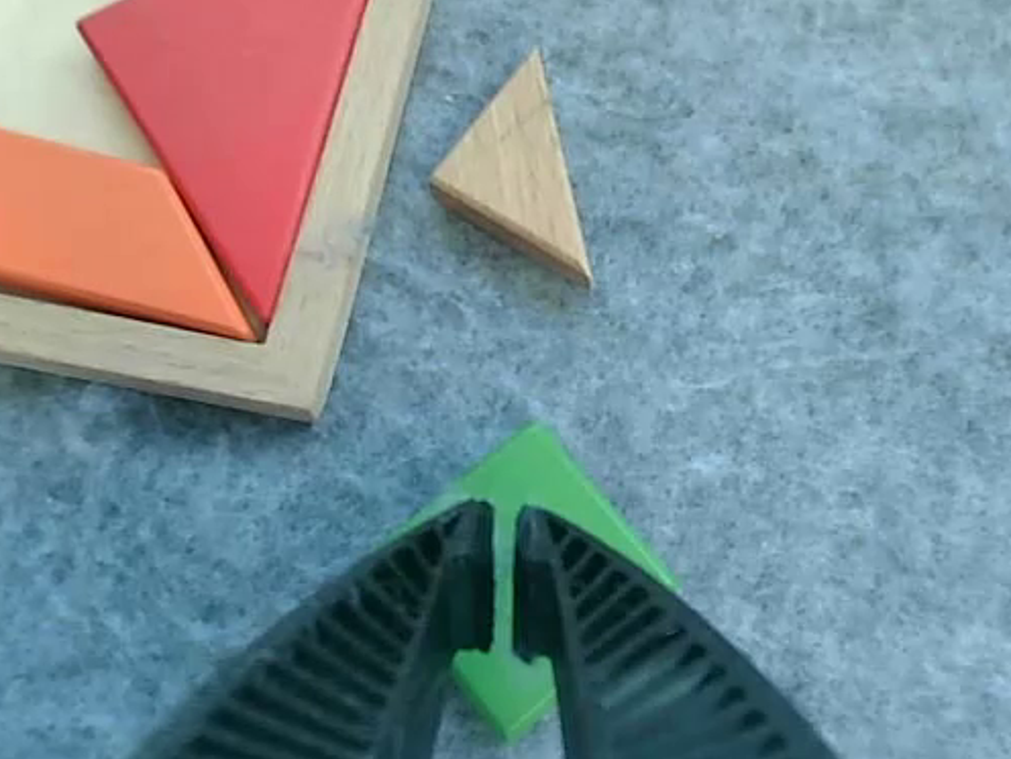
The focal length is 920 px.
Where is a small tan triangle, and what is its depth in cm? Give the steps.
Pixel: (518, 172)
Edge pixels: (438, 197), (567, 167)
Size in the image = √((567 − 438)² + (197 − 167)²) = 132 px
Physical size ≈ 2.3 cm
Distance from the camera = focal length × physical size / size in the image = 920 × 2.3 / 132 = 16.0 cm
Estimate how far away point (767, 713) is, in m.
0.087
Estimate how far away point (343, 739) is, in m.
0.086
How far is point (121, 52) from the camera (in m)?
0.161
